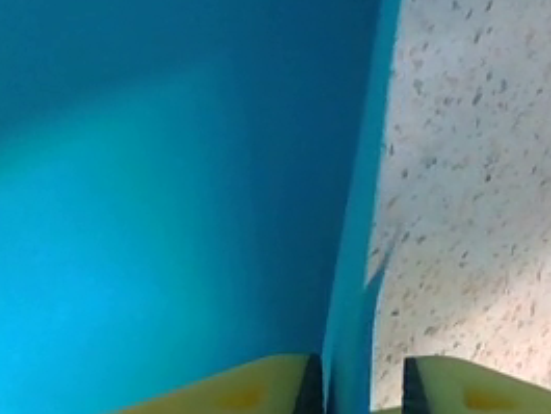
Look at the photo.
Taking depth into account, pixel (x=154, y=90) and pixel (x=17, y=48) are 0.020 meters apart.
In this image, the depth of pixel (x=17, y=65) is roughly 0.101 meters.
The camera is separated from pixel (x=302, y=184) by 0.140 meters.
